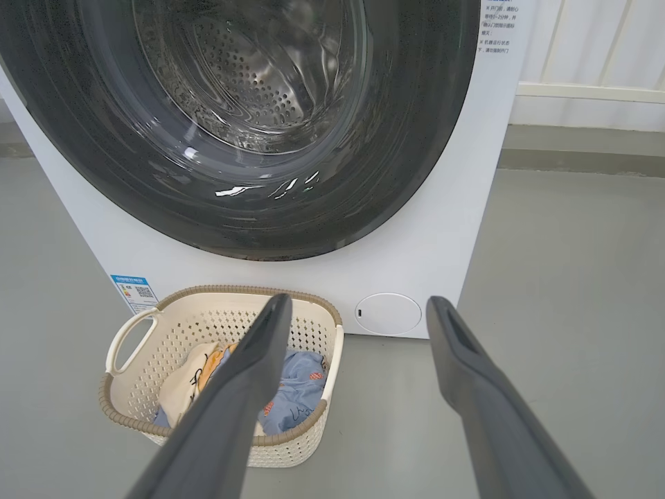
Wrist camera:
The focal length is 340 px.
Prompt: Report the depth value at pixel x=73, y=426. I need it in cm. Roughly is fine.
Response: Somewhere near 50 cm.

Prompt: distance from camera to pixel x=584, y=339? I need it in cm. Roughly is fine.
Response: It's 57 cm away.

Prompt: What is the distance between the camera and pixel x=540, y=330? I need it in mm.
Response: That's 592 mm.

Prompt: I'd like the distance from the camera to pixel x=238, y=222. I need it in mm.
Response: It's 425 mm away.

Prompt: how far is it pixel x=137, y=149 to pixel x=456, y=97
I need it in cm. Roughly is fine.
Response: 35 cm or so.

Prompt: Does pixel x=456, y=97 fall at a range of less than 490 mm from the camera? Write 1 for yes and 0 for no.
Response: 1

